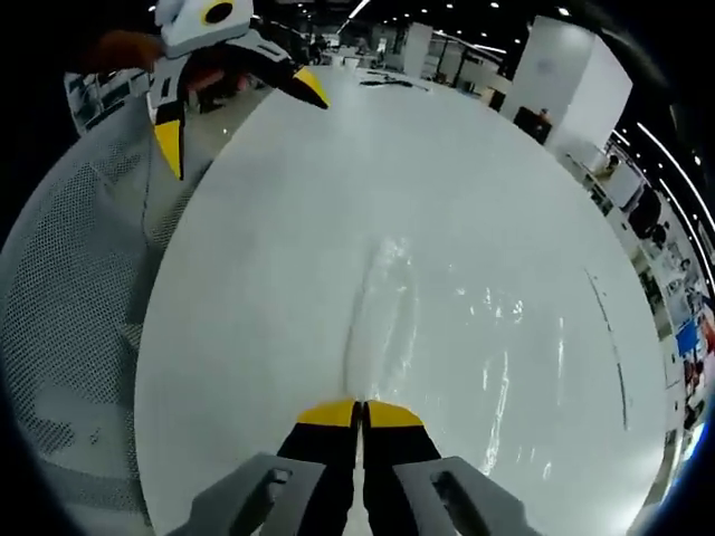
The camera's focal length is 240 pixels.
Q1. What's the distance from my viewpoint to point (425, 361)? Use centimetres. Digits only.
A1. 16

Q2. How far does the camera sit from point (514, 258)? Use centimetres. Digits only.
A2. 23

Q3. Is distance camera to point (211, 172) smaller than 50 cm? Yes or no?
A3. yes

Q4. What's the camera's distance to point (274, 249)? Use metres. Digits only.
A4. 0.19

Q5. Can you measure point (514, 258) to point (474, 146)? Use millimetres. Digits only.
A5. 332

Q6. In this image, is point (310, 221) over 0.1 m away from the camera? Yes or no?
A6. yes

